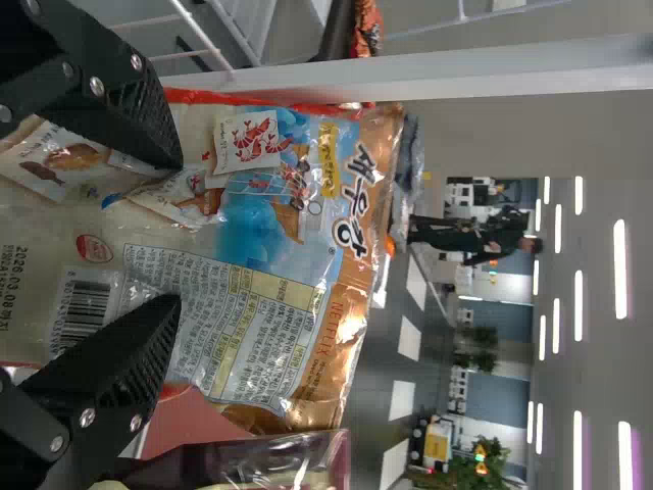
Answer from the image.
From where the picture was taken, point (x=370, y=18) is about 1191 millimeters away.
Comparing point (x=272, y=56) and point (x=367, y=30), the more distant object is point (x=272, y=56).
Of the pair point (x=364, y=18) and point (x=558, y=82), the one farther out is point (x=364, y=18).
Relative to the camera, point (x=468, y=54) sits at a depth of 179 millimeters.
